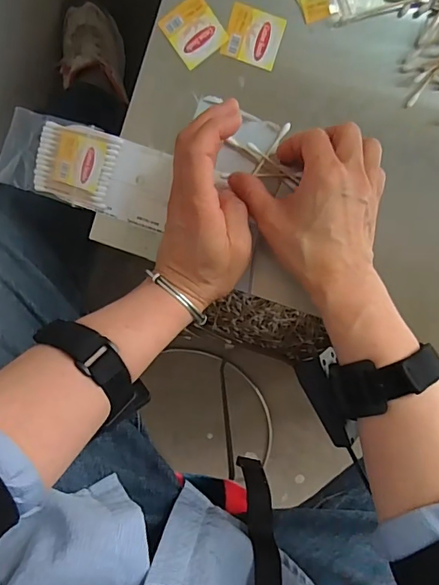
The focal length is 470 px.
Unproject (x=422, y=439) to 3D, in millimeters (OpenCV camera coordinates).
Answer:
(123, 89, 281)

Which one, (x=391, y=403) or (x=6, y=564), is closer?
(x=391, y=403)

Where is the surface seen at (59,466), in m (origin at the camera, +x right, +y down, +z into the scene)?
(-0.099, 0.108, 0.288)

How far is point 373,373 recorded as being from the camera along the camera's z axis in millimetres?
299

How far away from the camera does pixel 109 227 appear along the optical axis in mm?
389

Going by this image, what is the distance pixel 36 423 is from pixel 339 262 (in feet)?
0.708

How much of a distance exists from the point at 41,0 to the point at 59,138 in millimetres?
509

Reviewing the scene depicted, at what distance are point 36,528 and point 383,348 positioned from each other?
27.9 centimetres

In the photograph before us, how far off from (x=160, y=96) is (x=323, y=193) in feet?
0.526

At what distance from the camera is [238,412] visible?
35.66 inches

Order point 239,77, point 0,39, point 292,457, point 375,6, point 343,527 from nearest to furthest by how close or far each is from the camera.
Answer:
1. point 375,6
2. point 343,527
3. point 239,77
4. point 0,39
5. point 292,457

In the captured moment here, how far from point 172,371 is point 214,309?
5.93 inches

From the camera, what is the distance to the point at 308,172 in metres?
0.323

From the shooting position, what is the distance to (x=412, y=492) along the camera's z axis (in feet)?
0.906

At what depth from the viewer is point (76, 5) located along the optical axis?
0.784 metres

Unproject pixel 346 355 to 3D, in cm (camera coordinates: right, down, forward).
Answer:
(8.5, 4.2, 31.1)

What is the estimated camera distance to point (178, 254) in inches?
13.41

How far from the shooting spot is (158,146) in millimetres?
381

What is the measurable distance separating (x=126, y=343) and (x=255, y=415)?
0.639m

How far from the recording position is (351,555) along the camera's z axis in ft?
1.290

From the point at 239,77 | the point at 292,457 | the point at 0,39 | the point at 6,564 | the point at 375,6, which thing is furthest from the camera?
the point at 292,457

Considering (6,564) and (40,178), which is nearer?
(6,564)

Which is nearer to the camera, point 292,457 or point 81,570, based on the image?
point 81,570
